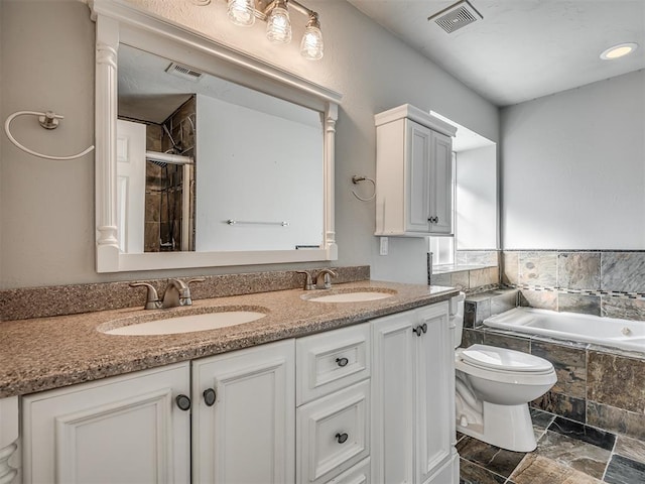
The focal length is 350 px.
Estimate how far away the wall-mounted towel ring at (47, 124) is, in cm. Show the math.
Opposite edges: (6, 135), (94, 146)
Actual size ≈ 26.7 cm
Size in the image = √((94 − 6)² + (146 − 135)²) = 89 px
Distance from the camera = focal length × actual size ÷ size in the image = 350 × 26.7 ÷ 89 = 105.0 cm
